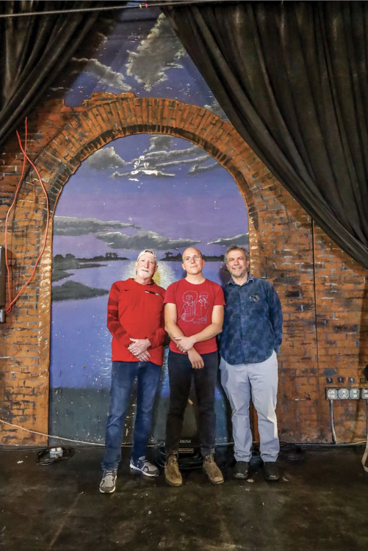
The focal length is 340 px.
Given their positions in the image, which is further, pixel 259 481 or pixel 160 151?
pixel 160 151

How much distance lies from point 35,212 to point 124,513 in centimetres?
260

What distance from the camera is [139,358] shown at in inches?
101

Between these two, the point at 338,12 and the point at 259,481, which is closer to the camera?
the point at 259,481

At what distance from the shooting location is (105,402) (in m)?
3.15

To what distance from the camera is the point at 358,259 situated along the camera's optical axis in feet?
9.36

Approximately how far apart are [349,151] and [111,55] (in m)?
2.43

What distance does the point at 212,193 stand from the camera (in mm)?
3289

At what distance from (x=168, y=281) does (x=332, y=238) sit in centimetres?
149

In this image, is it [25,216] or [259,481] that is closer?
[259,481]

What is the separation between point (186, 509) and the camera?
213cm

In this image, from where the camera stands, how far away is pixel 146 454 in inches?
111

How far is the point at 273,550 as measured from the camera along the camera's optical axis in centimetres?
178

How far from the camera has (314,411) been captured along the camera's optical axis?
3078 mm

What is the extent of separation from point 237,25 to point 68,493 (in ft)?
13.2

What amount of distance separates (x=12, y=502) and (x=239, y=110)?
11.3 feet

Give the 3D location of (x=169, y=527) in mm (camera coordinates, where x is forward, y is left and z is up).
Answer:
(1977, 81, -1449)

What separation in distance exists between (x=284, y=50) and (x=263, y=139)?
922 mm

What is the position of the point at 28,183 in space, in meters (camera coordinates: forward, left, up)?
(3.30, 1.49, 0.88)

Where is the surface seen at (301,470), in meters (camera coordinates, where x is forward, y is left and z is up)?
(2.61, -0.89, -1.48)

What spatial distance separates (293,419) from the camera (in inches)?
121
